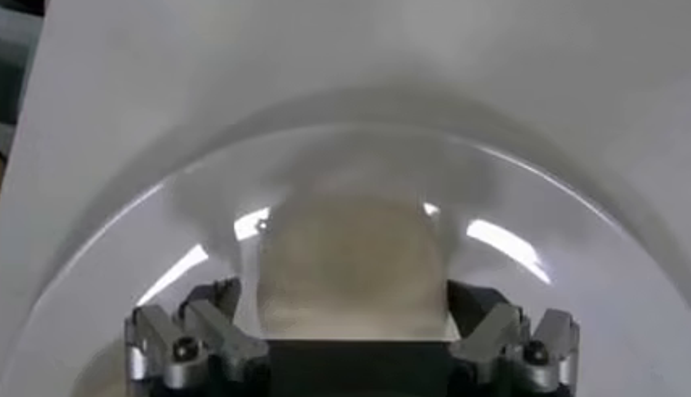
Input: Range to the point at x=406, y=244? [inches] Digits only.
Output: 8.9
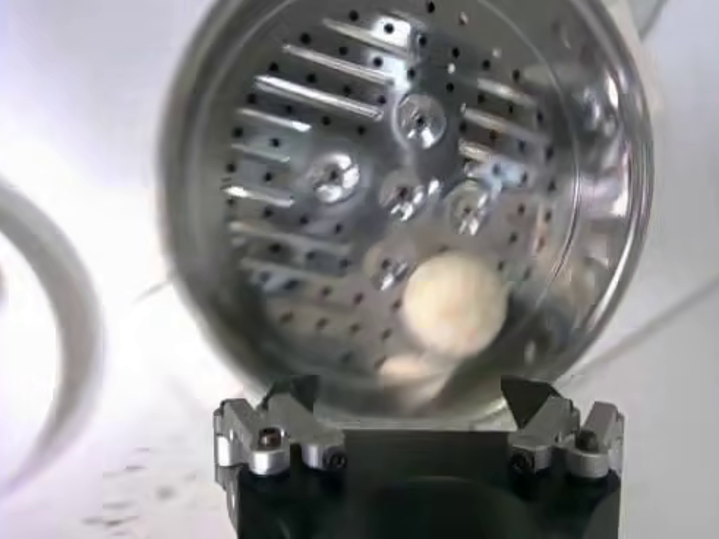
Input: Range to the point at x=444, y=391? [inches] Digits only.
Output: 12.8
